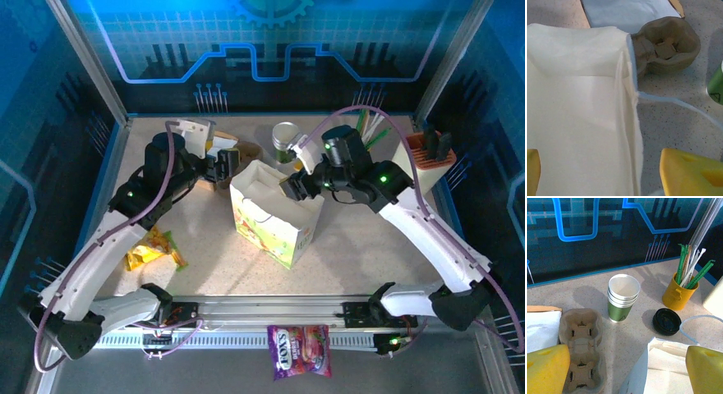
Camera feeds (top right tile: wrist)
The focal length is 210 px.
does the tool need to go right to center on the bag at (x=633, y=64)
yes
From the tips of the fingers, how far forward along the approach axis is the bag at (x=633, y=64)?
The bag at (x=633, y=64): 9.3 centimeters.
